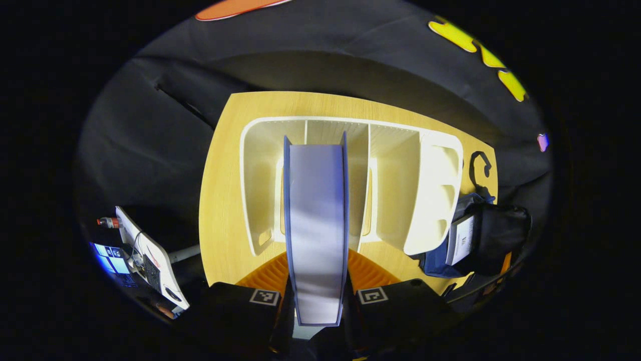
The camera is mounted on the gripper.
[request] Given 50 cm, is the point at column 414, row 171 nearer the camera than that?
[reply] Yes.
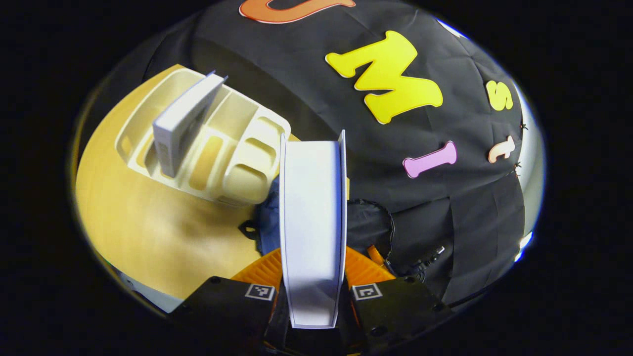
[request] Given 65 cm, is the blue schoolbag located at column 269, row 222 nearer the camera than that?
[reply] Yes.
